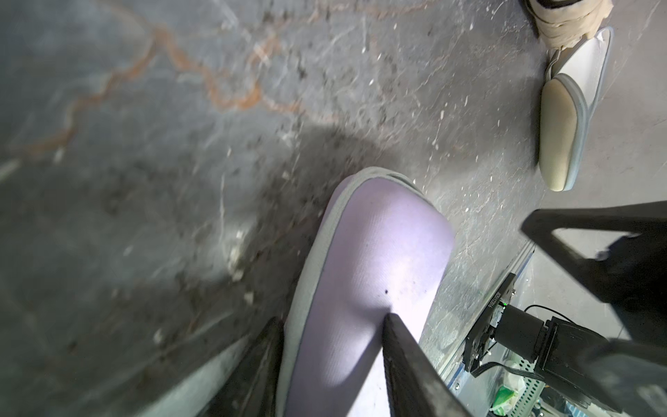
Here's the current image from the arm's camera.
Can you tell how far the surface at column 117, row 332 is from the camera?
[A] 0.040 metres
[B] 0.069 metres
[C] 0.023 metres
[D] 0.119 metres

B

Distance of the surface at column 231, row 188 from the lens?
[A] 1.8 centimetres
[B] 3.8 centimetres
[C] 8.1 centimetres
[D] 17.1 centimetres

C

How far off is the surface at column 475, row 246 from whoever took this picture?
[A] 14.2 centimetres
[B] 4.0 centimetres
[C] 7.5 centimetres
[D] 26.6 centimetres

D

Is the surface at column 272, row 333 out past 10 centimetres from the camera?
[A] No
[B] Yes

A

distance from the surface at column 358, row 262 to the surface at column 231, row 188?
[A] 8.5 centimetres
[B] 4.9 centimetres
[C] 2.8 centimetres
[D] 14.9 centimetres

B

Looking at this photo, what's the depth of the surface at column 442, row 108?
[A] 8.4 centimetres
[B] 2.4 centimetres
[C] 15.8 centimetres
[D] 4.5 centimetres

C

